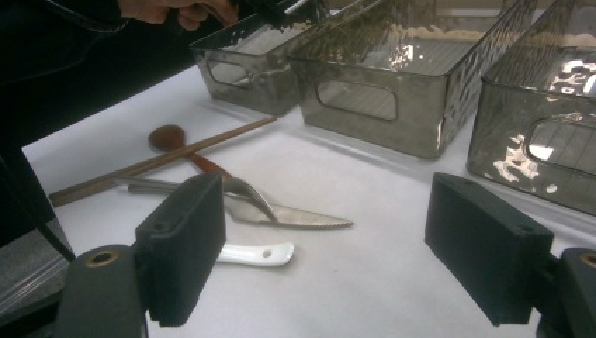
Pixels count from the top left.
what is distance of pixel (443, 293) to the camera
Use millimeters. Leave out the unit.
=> 173
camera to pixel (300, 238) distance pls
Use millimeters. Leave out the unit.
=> 223
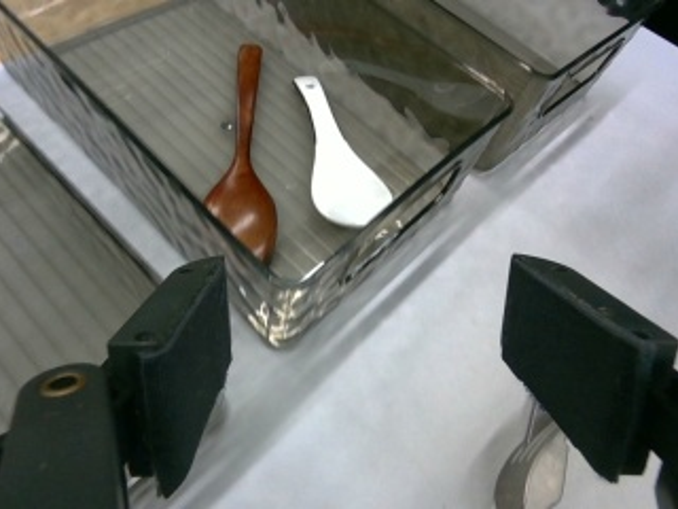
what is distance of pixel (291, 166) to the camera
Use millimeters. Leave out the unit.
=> 278
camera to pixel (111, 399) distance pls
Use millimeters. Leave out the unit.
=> 62
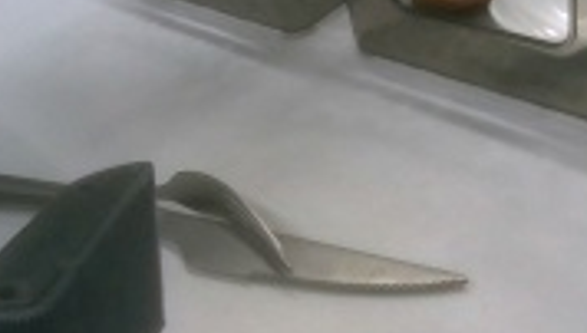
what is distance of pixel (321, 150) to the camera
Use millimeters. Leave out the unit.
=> 293
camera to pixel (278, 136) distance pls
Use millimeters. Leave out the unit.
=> 307
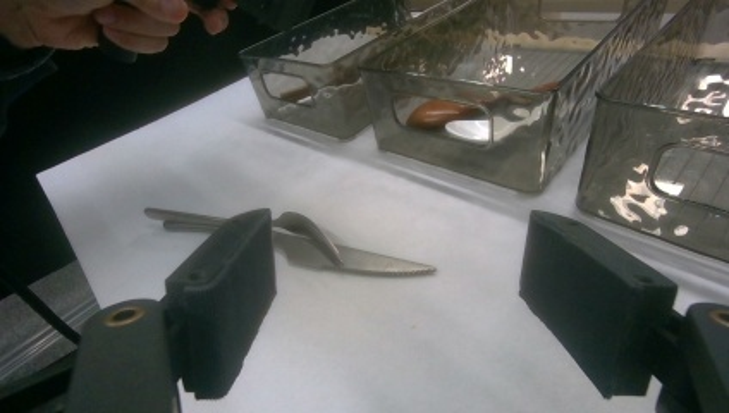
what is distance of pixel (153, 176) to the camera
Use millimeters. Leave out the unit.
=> 393
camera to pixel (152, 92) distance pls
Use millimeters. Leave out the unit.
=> 1083
